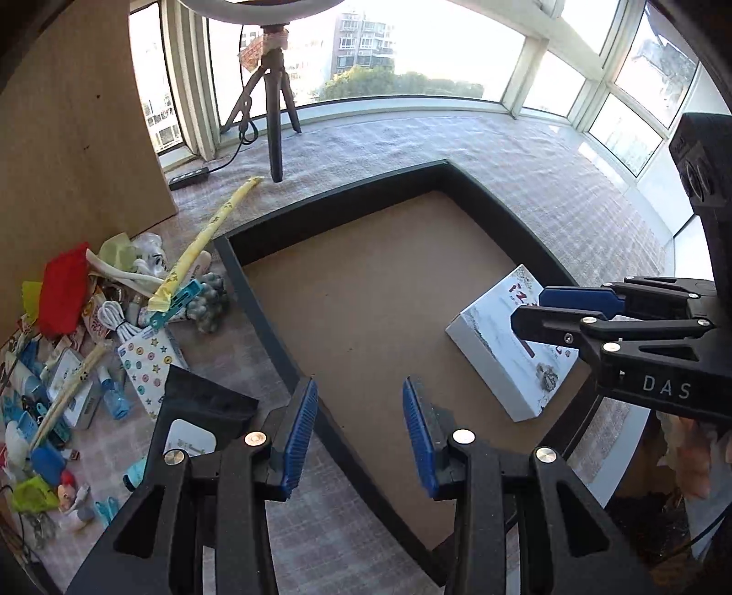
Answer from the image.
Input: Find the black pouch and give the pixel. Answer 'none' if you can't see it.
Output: (201, 407)
